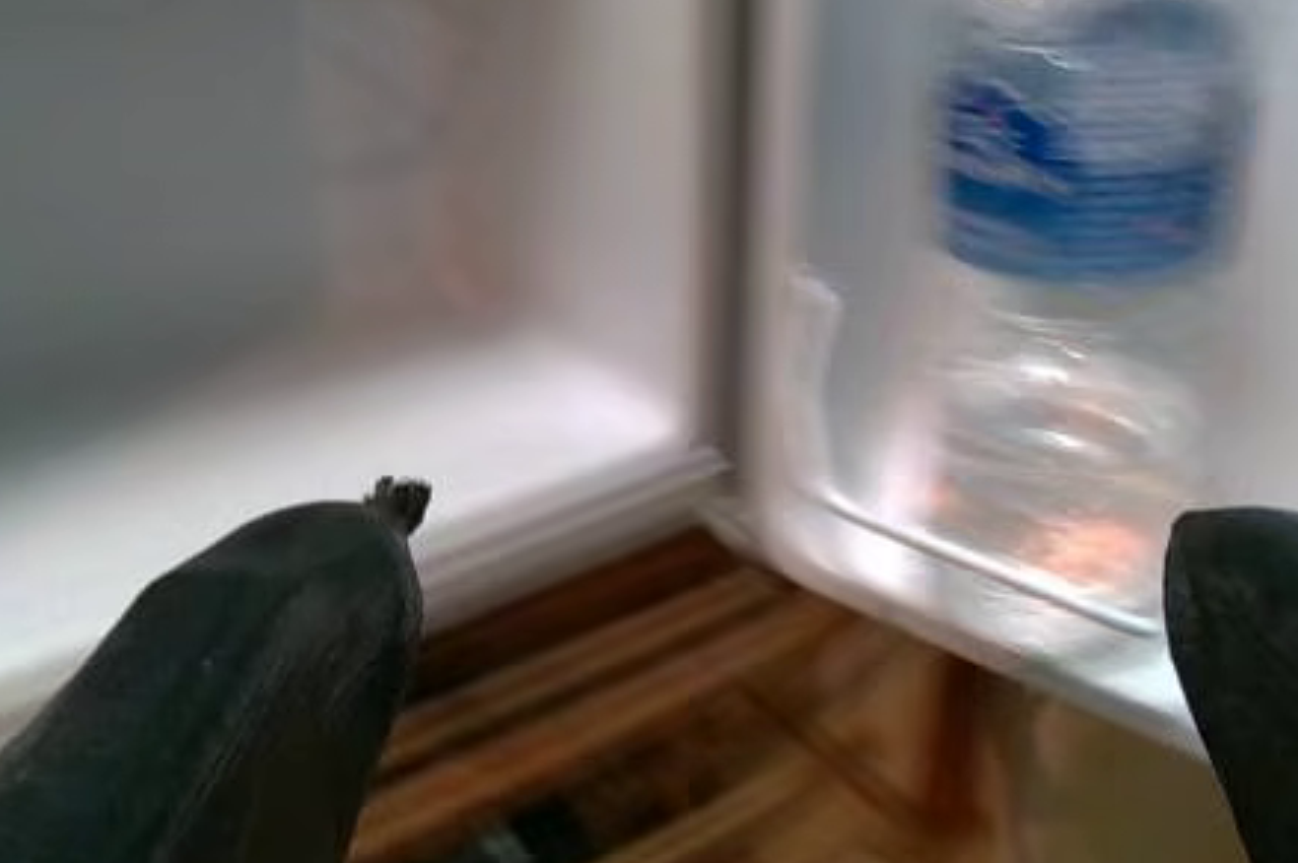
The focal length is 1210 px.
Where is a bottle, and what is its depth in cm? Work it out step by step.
Location: (1092, 110)
Endpoints: (938, 167), (1243, 163)
Size in pixels = √((1243 - 938)² + (167 - 163)²) = 305 px
True size ≈ 6.2 cm
Distance from the camera = focal length × true size / size in pixels = 1210 × 6.2 / 305 = 24.6 cm
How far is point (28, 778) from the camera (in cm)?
6.0
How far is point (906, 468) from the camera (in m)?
0.329
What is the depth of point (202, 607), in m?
0.072
